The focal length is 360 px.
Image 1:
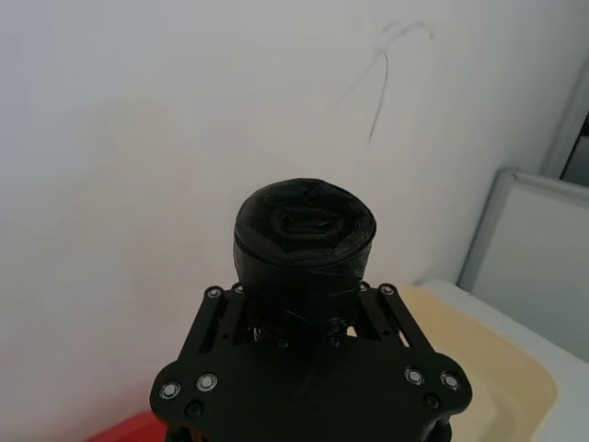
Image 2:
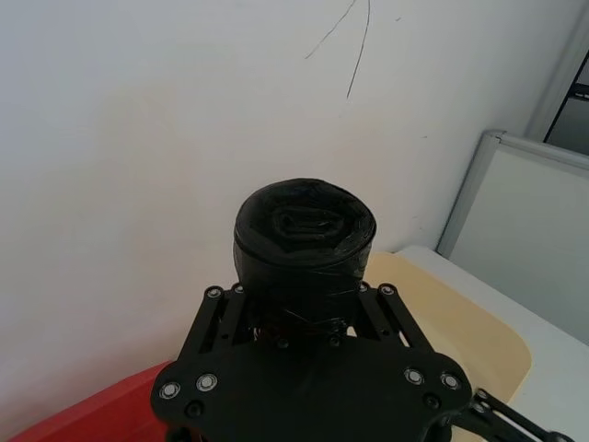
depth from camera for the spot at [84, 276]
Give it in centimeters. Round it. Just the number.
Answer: 32
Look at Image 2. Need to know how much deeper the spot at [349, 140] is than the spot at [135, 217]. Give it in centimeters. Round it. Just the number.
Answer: 15
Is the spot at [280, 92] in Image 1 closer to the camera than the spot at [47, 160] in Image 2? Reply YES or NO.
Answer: NO
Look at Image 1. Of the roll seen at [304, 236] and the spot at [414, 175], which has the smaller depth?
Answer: roll seen at [304, 236]
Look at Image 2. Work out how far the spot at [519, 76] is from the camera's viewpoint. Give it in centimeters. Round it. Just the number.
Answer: 73
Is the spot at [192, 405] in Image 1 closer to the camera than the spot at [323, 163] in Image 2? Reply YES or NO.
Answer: YES
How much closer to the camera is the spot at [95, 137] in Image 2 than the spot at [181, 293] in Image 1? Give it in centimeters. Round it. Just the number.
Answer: 11
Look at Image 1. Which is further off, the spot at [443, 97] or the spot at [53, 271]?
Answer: spot at [443, 97]
